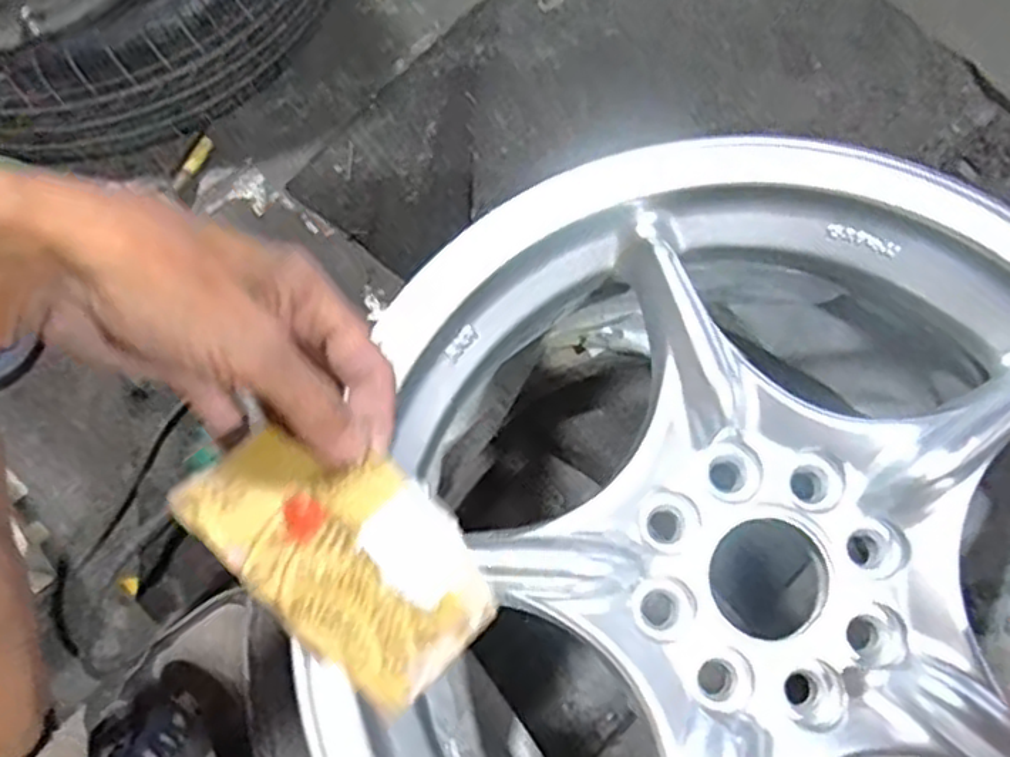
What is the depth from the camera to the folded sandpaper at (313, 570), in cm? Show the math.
Edge pixels: (240, 442), (457, 658)
Physical size across the line of sight ≈ 11.1 cm
Size in pixels = √((457 - 240)² + (658 - 442)²) = 306 px
Focal length ≈ 860 px
Distance from the camera = focal length × physical size / size in pixels = 860 × 11.1 / 306 = 31.2 cm
